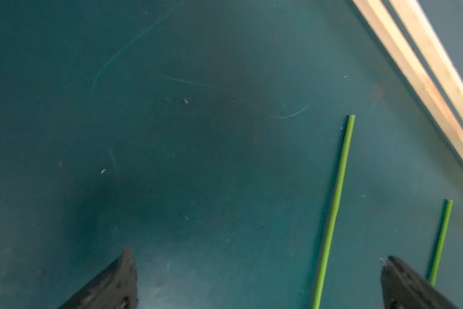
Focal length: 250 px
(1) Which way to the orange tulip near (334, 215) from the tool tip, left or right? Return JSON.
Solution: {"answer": "right"}
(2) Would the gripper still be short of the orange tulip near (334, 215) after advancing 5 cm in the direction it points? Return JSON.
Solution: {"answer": true}
